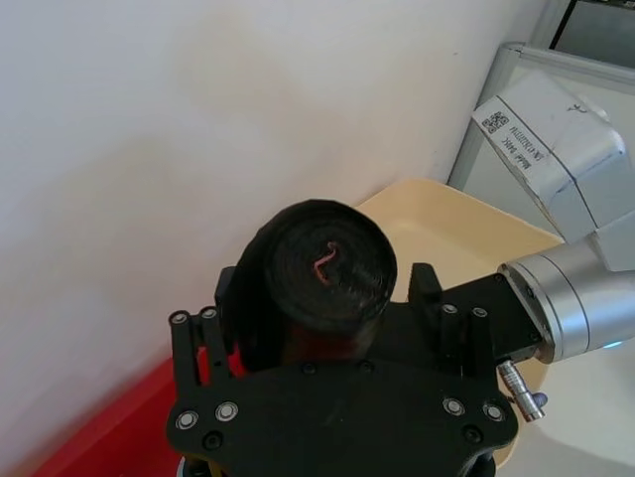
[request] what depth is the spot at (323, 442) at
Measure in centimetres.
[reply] about 9.8 centimetres
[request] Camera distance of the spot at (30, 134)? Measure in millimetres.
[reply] about 168 millimetres
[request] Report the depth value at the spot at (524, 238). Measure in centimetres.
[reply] about 52.4 centimetres
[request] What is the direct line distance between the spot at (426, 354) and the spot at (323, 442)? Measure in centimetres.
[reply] about 6.3 centimetres
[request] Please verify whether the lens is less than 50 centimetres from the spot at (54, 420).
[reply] yes
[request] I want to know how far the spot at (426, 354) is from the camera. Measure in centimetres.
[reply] about 14.6 centimetres
